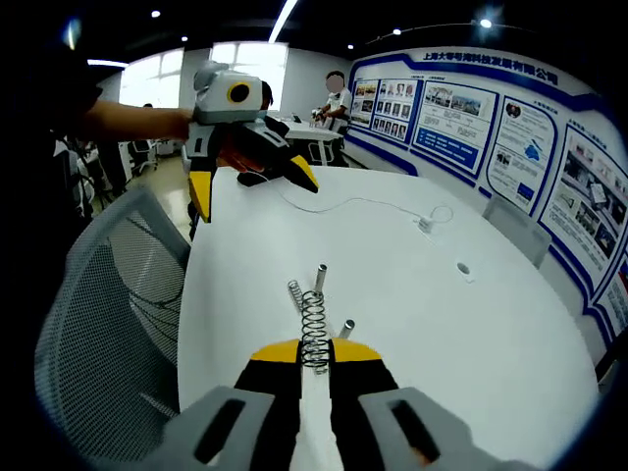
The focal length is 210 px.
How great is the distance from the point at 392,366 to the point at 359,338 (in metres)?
0.063

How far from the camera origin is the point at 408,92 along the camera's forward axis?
2274 millimetres

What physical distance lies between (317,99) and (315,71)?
2.369 ft

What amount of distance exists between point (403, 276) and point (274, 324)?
0.259 meters

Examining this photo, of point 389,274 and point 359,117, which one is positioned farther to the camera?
point 359,117

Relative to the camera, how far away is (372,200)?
64.0 cm

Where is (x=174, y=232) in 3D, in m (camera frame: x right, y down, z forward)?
(-0.271, -0.020, 0.323)

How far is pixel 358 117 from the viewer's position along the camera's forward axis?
12.082 ft

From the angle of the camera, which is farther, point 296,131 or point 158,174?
point 158,174

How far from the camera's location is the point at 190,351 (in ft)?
0.658

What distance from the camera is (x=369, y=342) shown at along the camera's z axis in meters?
0.257

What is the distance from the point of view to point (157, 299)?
25.0 cm

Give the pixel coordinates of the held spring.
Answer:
(312, 329)

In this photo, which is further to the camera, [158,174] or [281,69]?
[281,69]

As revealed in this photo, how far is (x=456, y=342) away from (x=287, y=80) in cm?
487.6

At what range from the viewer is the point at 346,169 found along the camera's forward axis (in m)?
0.906

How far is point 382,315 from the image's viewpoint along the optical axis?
0.976ft

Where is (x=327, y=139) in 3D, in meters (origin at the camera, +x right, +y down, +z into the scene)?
(0.105, -1.146, 2.102)

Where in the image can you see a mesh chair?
(108,323)
